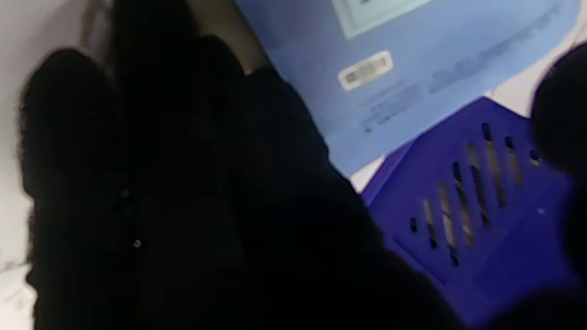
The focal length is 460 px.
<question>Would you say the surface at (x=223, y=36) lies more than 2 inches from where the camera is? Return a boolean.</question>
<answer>true</answer>
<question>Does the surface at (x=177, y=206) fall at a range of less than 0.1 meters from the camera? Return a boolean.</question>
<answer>true</answer>
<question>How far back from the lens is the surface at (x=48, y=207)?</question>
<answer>Maybe 75 millimeters.</answer>
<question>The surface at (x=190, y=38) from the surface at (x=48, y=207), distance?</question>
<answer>Roughly 43 millimeters.</answer>
